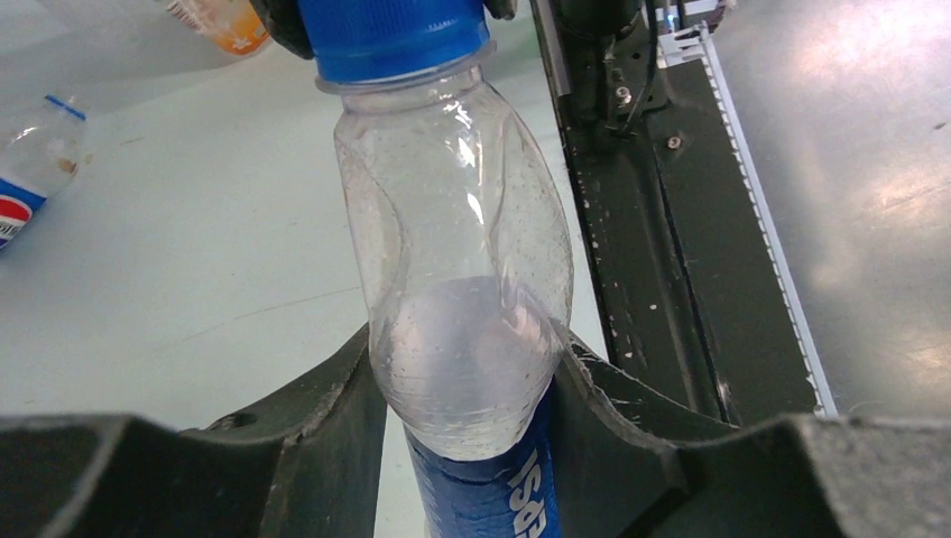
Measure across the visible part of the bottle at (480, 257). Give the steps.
Real size ≈ 4.7 cm
Edge pixels: (362, 281), (568, 240)
Size in the image = √((568 - 362)² + (281 - 240)²) = 210 px
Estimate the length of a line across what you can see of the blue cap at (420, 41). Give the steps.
Real size ≈ 2.9 cm
Edge pixels: (310, 41), (487, 41)
Size in the image = 487 - 310 = 177 px
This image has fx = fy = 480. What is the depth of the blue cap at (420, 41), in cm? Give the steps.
Depth = focal length · real size / size in the image = 480 · 2.9 / 177 = 7.9 cm
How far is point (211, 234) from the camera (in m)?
0.410
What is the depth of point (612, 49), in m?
0.385
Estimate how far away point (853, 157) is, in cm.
35.0
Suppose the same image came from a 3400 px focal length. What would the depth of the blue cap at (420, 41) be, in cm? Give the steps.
Depth = focal length · real size / size in the image = 3400 · 2.9 / 177 = 55.7 cm
